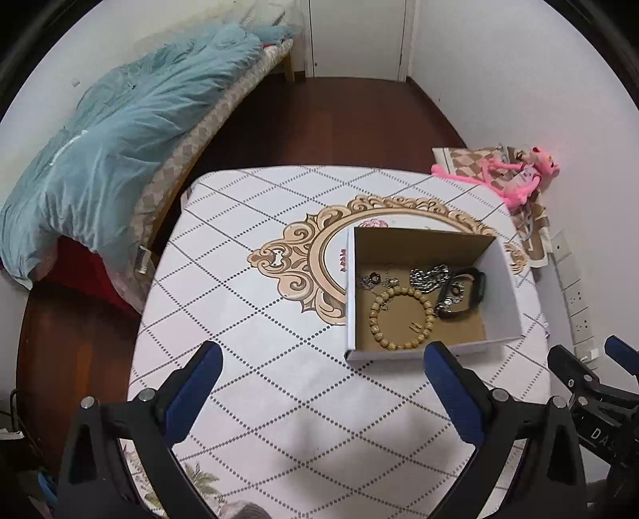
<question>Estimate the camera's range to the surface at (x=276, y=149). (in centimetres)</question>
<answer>113.9 cm</answer>
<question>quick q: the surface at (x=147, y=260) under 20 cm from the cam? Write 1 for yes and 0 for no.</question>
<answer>0</answer>
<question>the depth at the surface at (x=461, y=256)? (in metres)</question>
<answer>0.265 m</answer>
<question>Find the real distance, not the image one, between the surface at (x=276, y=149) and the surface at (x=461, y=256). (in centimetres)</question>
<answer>114.4 cm</answer>
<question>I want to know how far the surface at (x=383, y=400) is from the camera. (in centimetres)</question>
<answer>22.2 cm</answer>
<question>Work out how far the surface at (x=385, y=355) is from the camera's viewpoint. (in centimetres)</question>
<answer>19.3 cm</answer>
